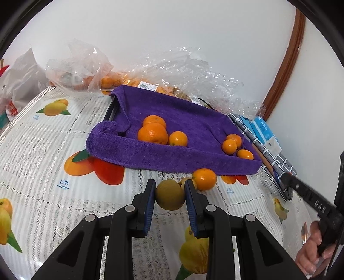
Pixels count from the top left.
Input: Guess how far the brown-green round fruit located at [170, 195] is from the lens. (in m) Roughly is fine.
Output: 0.10 metres
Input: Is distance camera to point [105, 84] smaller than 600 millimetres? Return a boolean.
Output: True
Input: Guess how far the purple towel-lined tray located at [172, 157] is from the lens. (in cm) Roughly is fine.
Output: 17 centimetres
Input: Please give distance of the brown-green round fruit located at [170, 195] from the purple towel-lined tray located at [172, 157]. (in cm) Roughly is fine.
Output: 7 centimetres
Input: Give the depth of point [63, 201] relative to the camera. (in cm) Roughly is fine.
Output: 10 centimetres
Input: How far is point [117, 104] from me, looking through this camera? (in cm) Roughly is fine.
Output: 24 centimetres
